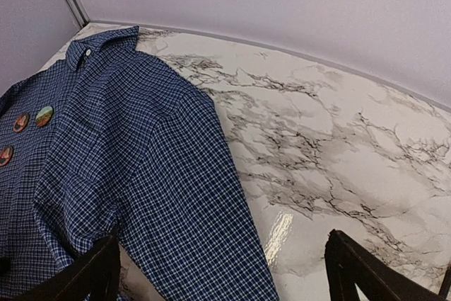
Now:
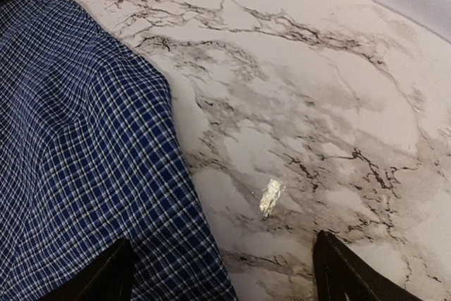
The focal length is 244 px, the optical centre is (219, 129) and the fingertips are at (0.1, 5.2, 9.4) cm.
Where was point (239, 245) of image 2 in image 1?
[248, 169]
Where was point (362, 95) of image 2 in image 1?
[302, 110]
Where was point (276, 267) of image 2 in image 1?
[264, 178]
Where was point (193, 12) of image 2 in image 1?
[222, 76]
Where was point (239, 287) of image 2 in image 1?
[249, 187]
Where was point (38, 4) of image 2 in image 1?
[128, 53]
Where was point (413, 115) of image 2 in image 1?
[331, 117]
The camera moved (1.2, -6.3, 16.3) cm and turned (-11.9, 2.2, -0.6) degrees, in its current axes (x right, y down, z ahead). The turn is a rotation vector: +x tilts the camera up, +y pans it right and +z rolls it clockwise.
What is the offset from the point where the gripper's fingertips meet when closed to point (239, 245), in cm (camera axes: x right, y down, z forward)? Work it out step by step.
Same point in image 1: (248, 169)
Lens distortion: significant, but it mostly cancels in the depth
Without the rotation = (248, 169) rotated by (11.9, -2.2, 0.6) degrees = (238, 118)
Parallax in y = 118 - 245 = -127 px
Pixels from centre = 118 - 129 = -11 px
Depth = (focal length · move down - pixels from centre · move ahead) / parallax = (244 · (-6.3) - (-11) · 16.3) / (-127) = (-1537.2 - (-179.3)) / (-127) = -1357.9 / (-127) = 10.7 cm
Right of the camera ≈ 1.0 cm
Down from the camera ≈ 5.5 cm
From the fingertips = (right, down, depth) - fingertips = (1.0, 5.5, 10.7) - (0.1, 5.2, 9.4) = (0.9, 0.3, 1.3) cm
Between the fingers? maybe
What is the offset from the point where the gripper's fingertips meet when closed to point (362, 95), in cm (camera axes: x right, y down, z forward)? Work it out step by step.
Same point in image 1: (302, 110)
Lens distortion: too large to triangulate
Estimated depth ≈ 12.2 cm
Right of the camera ≈ 8.1 cm
Down from the camera ≈ -1.9 cm
From the fingertips = (right, down, depth) - fingertips = (8.1, -1.9, 12.2) - (0.1, 5.2, 9.4) = (8.0, -7.1, 2.8) cm
Between the fingers? no
